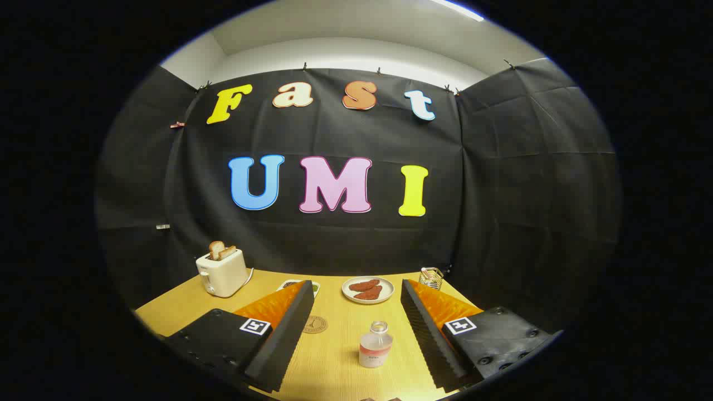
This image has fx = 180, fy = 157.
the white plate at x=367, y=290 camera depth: 64.1 cm
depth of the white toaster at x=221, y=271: 45.1 cm
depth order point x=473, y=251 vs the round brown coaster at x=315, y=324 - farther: point x=473, y=251
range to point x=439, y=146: 95.3 cm
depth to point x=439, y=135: 95.1 cm
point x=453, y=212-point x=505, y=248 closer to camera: point x=505, y=248
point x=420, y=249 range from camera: 95.1 cm
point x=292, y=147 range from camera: 83.0 cm
